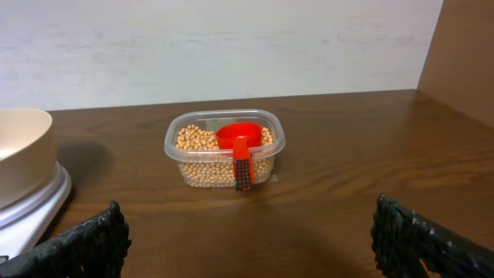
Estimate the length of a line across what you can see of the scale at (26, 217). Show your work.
Actual size ≈ 4.2 cm
Edge pixels: (19, 200), (44, 229)
Size in pixels = √((44 - 19)² + (229 - 200)²) = 38 px
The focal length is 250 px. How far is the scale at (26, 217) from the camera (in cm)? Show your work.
Depth = focal length × actual size / size in pixels = 250 × 4.2 / 38 = 27.6 cm
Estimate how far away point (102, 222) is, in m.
0.09
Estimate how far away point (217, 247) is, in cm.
27.2
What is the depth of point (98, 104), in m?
0.58
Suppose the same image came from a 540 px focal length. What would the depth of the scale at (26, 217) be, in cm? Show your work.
Depth = focal length × actual size / size in pixels = 540 × 4.2 / 38 = 59.7 cm
